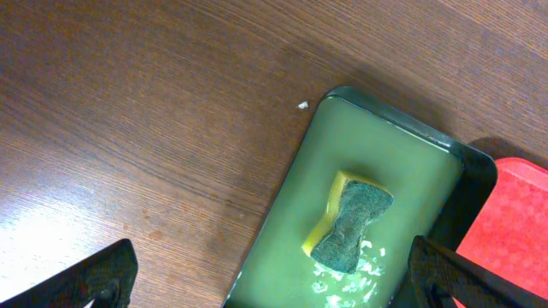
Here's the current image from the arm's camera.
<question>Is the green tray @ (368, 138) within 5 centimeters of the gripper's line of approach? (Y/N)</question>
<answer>N</answer>
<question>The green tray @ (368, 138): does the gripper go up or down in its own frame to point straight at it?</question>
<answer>Shift down.</answer>
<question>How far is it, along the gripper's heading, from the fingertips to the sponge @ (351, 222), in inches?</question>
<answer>5.6 inches in the pointing direction.</answer>
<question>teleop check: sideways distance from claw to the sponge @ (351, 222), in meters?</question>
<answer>That's 0.074 meters right.</answer>
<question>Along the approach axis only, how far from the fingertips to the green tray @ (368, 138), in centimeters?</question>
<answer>Around 18.8 centimeters forward.</answer>
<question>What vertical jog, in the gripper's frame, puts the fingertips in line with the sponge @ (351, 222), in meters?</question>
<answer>It's 0.105 meters down.</answer>
